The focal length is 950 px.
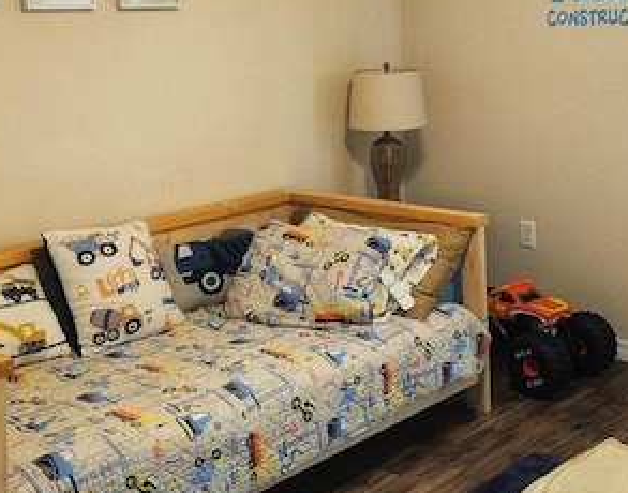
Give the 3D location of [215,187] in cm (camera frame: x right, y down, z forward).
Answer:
(-39, -24, 386)

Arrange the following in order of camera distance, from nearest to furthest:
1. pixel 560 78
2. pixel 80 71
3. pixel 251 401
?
pixel 251 401, pixel 80 71, pixel 560 78

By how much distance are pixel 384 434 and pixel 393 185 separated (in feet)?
4.14

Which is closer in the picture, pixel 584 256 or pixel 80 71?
pixel 80 71

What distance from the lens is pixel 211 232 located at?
3.72 metres

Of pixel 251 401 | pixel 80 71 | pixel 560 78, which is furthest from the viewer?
pixel 560 78

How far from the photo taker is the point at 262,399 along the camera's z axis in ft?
9.14

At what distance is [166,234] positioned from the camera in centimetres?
357

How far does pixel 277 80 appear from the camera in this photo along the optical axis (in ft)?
13.2

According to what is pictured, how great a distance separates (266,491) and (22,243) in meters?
1.16

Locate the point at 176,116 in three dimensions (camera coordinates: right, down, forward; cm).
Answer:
(-53, -50, 367)

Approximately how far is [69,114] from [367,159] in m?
1.63

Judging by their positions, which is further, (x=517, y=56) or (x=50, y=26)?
(x=517, y=56)

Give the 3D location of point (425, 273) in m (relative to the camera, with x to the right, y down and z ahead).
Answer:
(0.40, 0.09, 3.45)

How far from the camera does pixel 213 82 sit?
3775mm

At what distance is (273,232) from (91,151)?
718 mm

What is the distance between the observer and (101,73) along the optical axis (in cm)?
341

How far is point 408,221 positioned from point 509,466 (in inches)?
38.0

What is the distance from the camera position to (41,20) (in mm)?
3216

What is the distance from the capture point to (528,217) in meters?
4.23

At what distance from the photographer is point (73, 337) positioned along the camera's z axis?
124 inches

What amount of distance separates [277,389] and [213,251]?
35.1 inches

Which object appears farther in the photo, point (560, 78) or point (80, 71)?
point (560, 78)
